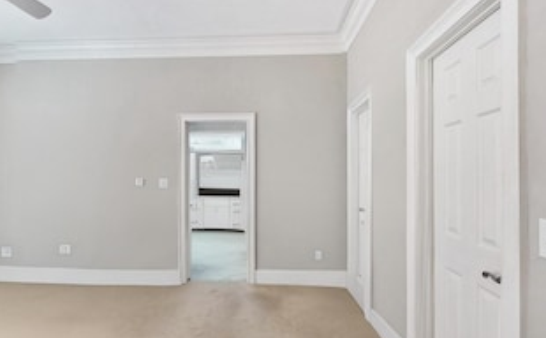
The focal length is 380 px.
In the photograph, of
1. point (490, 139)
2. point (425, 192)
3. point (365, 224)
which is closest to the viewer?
point (490, 139)

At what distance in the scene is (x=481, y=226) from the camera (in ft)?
5.91

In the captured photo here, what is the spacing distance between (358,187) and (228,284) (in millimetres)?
1746

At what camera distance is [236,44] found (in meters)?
4.16

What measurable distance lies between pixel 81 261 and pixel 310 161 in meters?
2.86

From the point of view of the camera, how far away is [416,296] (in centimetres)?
231

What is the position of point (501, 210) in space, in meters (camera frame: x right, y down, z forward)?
(0.76, 0.15, 1.55)

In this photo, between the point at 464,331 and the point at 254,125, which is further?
the point at 254,125

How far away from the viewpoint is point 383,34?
9.71 ft

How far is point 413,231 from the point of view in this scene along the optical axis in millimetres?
2334

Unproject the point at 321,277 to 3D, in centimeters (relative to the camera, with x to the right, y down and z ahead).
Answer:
(44, 119, 431)

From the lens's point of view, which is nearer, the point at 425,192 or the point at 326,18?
the point at 425,192

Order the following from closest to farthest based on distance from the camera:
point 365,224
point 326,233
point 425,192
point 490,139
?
point 490,139 < point 425,192 < point 365,224 < point 326,233

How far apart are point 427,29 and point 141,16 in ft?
8.10

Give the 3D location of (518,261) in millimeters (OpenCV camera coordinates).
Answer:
(729, 293, 1387)

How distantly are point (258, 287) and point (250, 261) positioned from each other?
0.29 metres

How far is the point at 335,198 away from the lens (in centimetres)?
436

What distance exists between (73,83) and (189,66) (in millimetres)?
1372

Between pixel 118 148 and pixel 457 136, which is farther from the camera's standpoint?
pixel 118 148

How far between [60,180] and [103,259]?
3.46 feet

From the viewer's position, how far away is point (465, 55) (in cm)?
194

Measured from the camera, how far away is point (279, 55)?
427cm

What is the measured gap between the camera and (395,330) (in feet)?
8.97
